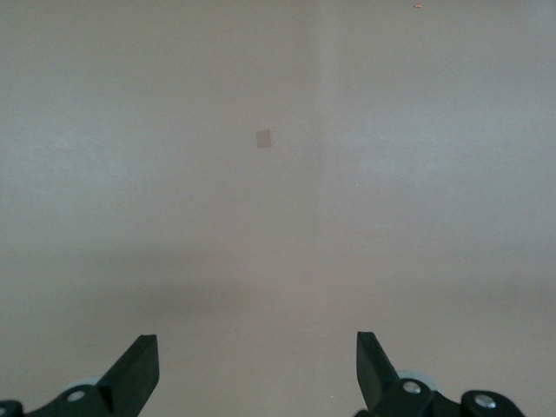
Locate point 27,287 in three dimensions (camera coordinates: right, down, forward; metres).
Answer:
(-0.440, 0.130, 0.579)

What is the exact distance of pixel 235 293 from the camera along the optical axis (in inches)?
23.11

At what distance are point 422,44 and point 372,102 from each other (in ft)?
0.40

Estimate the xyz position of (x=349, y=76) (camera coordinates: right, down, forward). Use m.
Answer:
(0.113, -0.221, 0.549)

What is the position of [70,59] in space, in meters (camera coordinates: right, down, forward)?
(-0.342, -0.249, 0.543)

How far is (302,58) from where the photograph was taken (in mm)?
545

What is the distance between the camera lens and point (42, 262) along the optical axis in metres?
0.58

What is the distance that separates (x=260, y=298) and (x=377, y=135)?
342 millimetres

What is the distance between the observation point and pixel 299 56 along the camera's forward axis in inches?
21.44

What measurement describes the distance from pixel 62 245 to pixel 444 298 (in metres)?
0.67

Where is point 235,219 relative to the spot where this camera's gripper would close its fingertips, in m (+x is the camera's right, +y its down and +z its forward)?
(-0.066, -0.050, 0.409)

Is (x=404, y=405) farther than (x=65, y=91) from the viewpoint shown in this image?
No

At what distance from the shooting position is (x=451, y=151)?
1.846 feet

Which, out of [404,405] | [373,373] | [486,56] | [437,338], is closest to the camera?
[404,405]

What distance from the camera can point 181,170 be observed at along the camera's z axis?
0.56 metres

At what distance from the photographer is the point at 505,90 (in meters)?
0.55

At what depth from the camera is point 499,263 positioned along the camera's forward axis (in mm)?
582

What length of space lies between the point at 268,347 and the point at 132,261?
28.1cm

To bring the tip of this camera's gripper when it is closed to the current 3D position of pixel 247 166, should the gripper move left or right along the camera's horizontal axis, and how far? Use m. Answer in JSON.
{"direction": "left", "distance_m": 0.046}

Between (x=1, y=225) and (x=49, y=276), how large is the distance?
0.12m

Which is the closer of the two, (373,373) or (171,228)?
(373,373)

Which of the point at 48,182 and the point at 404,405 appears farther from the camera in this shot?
the point at 48,182

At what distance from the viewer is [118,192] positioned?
0.56 meters

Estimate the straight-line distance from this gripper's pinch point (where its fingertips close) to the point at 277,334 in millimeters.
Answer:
456

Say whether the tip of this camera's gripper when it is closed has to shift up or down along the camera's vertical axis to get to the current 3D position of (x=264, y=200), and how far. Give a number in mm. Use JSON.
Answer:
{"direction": "up", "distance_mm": 83}

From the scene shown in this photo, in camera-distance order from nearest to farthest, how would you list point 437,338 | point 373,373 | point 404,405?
point 404,405, point 373,373, point 437,338

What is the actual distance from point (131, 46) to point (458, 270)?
0.67 metres
